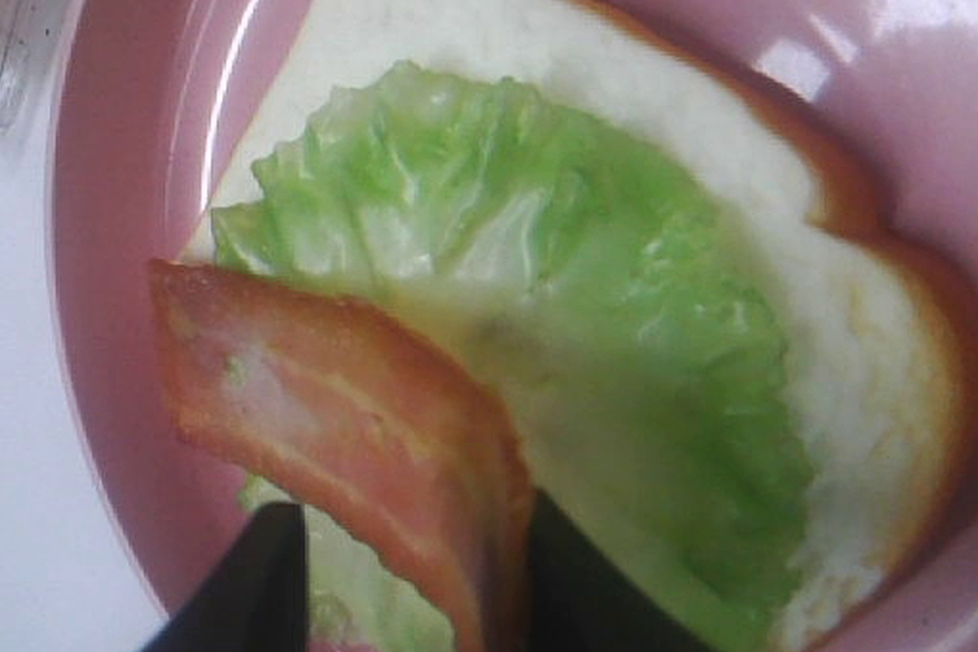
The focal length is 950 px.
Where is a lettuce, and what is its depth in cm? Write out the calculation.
Position in the image: (534, 236)
Opposite edges: (317, 112), (804, 489)
Apparent span = sqrt((804 - 317)^2 + (489 - 112)^2) = 616 px
Real span ≈ 9.7 cm
Distance from the camera = focal length * real span / apparent span = 950 * 9.7 / 616 = 15.0 cm
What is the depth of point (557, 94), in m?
0.143
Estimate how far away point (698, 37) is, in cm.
15.1
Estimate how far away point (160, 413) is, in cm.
21.5
